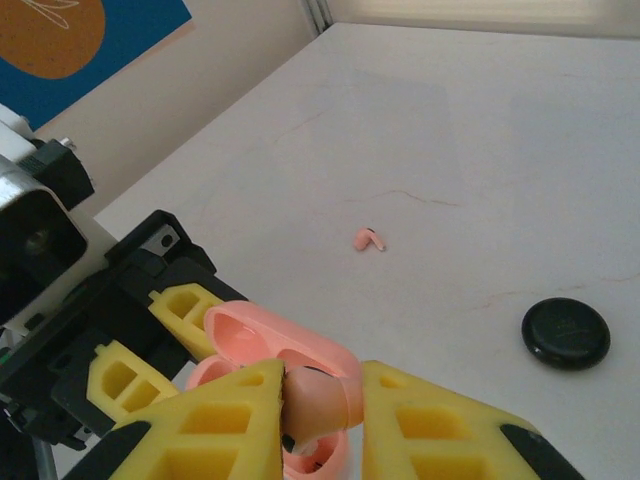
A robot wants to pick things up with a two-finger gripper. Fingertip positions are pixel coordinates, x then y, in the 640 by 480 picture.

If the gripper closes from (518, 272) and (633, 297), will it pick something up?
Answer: No

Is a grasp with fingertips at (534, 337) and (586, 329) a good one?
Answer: No

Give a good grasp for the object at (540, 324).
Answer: [[505, 324], [629, 356]]

